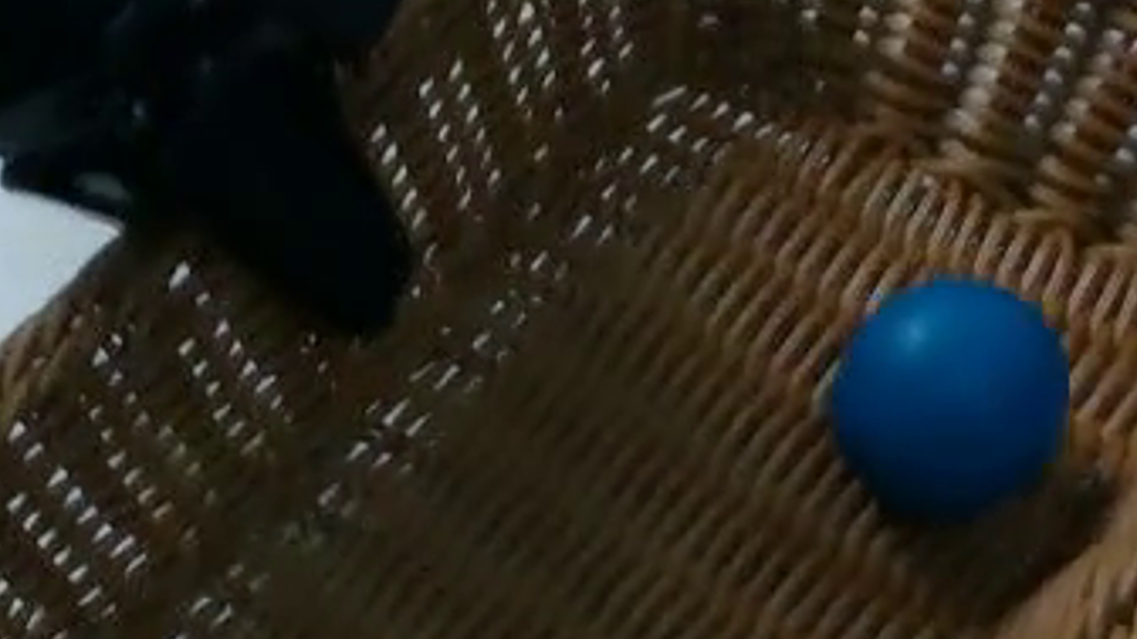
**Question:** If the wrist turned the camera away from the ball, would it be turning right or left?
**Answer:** left

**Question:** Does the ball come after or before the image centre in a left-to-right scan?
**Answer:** after

